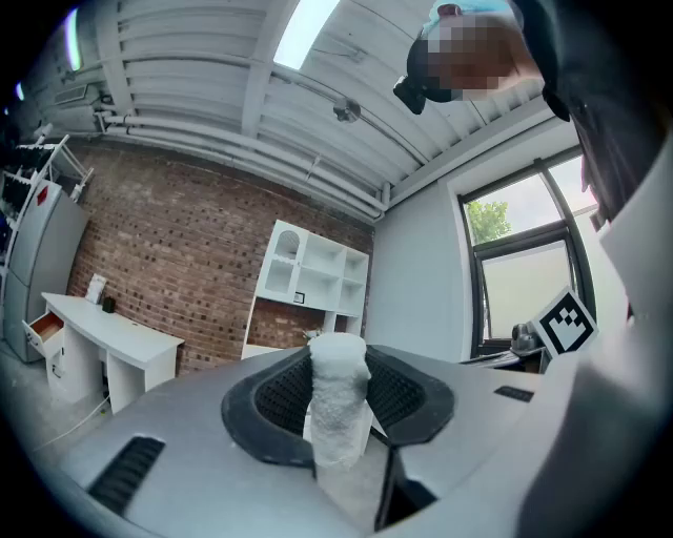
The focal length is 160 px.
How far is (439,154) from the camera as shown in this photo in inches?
52.29

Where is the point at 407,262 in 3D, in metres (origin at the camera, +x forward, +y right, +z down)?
(1.598, 0.736, -0.058)

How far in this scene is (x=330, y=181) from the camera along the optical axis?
1.495 metres

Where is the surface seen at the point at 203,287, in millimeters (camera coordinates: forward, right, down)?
(1118, -1153, 171)

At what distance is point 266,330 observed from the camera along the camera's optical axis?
132.0cm

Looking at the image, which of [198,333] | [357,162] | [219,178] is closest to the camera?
[198,333]

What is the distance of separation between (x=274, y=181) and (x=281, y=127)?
600 millimetres

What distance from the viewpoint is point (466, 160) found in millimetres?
1098

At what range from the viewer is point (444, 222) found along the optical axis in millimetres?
1323

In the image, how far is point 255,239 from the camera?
4.664 feet

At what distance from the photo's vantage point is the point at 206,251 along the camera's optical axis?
1.176 m

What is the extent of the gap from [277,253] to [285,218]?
1.848 feet

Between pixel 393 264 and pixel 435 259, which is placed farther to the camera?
pixel 393 264

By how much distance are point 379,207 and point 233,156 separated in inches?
66.37

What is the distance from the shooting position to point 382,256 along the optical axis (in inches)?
76.93

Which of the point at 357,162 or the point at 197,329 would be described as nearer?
the point at 197,329

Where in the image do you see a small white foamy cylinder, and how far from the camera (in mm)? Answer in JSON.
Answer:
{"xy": [338, 405], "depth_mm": 86}

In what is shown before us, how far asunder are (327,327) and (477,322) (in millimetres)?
1318
